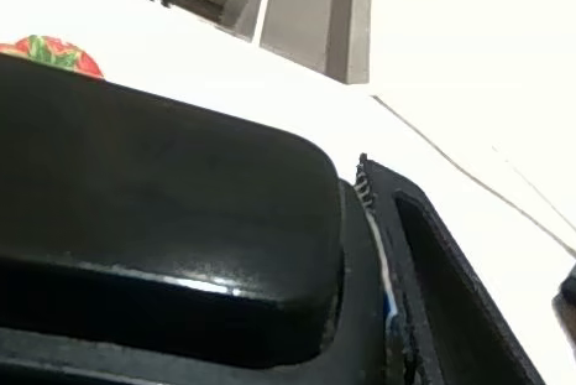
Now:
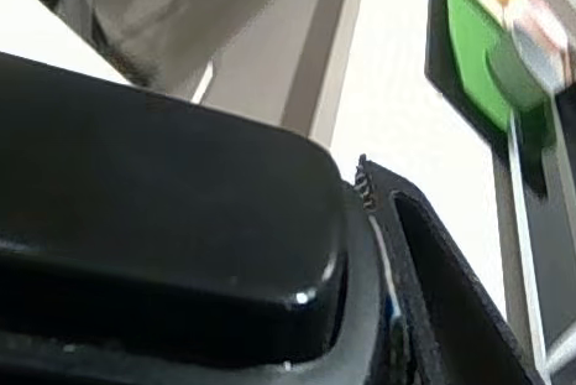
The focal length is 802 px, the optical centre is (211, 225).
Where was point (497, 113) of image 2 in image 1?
out of view
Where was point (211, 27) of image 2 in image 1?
out of view
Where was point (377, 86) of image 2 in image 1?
out of view
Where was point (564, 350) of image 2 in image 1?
out of view
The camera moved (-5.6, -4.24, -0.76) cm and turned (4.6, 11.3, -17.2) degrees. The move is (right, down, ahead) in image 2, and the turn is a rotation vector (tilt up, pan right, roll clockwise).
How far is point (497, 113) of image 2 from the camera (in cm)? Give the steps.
Same point in image 1: out of view, so can't triangulate
Estimated depth ≈ 89.6 cm
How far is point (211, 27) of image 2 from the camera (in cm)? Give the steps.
Same point in image 1: out of view, so can't triangulate
Estimated depth ≈ 143.4 cm
